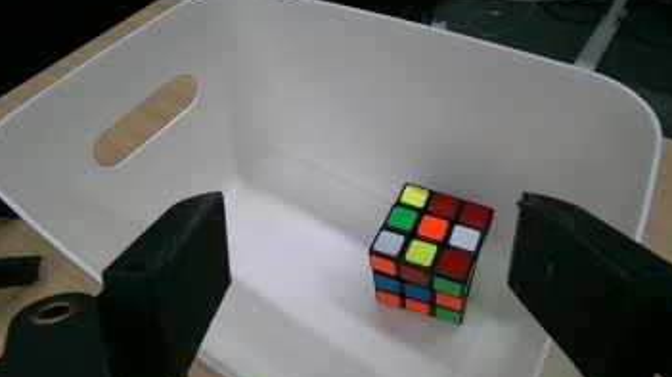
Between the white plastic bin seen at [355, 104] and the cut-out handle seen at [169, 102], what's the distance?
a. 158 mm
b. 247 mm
b.
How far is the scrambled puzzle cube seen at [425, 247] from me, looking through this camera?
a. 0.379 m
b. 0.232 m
b.
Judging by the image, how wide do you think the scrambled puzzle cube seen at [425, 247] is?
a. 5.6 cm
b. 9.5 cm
a.
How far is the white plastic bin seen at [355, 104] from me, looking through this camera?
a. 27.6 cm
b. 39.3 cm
a.
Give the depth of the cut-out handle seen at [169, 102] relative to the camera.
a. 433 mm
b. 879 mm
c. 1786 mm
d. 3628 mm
a.
